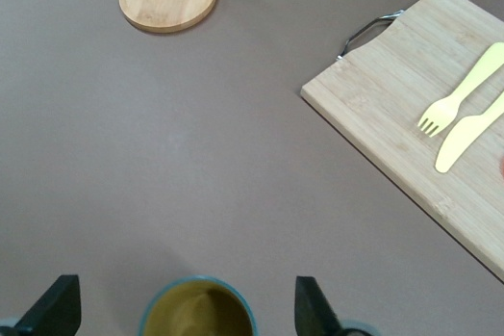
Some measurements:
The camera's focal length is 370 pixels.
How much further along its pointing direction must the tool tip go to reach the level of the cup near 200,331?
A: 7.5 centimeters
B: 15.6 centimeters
B

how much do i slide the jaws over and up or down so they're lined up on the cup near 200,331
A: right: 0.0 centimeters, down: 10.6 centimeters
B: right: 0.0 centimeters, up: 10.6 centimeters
A

